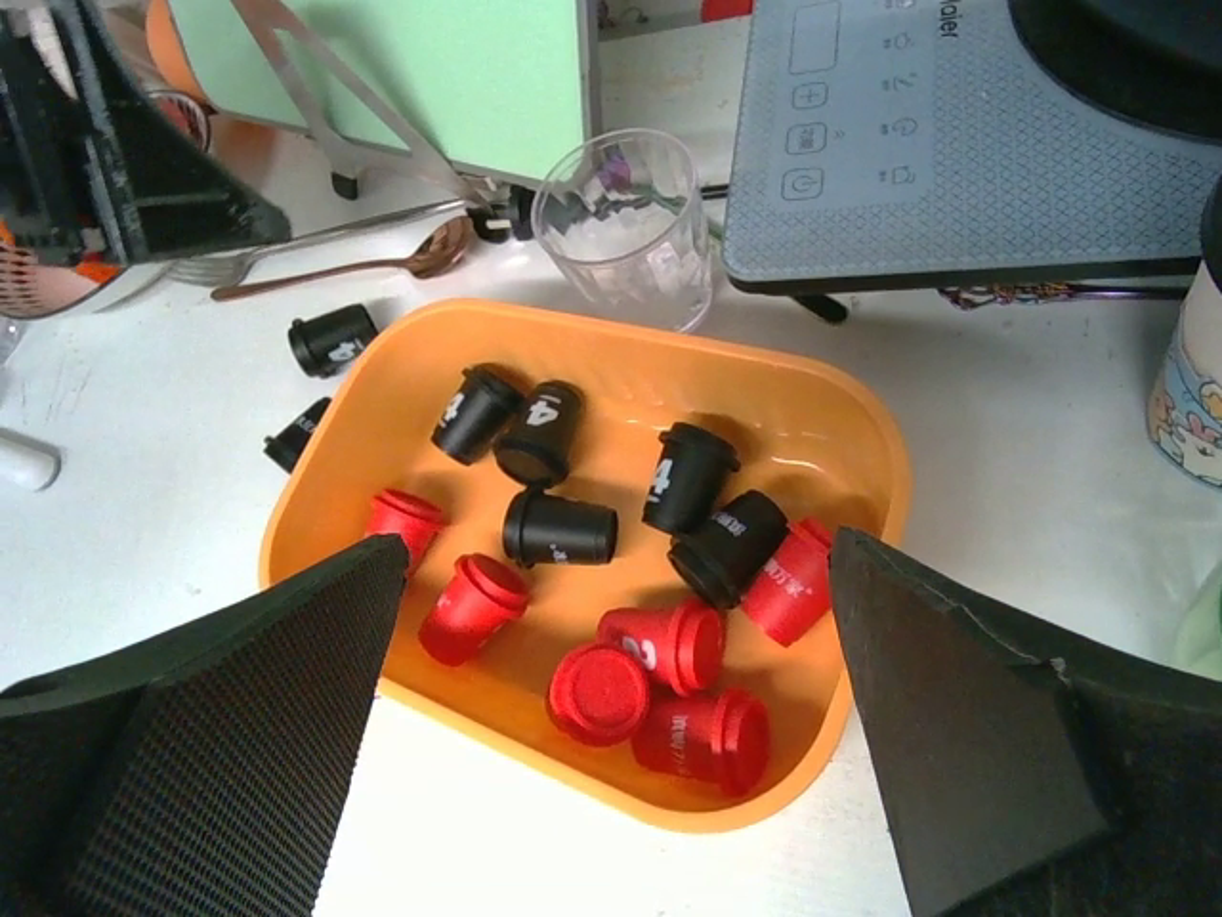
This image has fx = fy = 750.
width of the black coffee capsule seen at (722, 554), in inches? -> 1.1in
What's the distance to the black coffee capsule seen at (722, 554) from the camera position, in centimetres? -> 28.4cm
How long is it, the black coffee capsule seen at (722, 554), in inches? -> 1.8in
